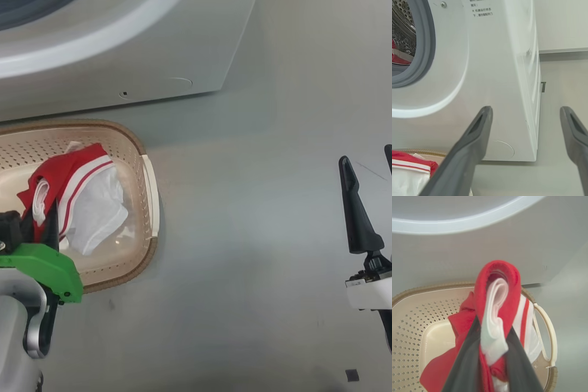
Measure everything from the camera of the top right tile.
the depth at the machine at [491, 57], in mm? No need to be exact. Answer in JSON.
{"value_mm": 270}

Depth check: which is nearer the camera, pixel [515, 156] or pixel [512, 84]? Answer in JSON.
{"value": "pixel [512, 84]"}

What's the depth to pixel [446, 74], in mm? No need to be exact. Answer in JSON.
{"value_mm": 336}

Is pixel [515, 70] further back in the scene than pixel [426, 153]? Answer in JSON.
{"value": false}

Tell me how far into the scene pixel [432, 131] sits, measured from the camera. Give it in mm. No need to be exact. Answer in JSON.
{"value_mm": 445}

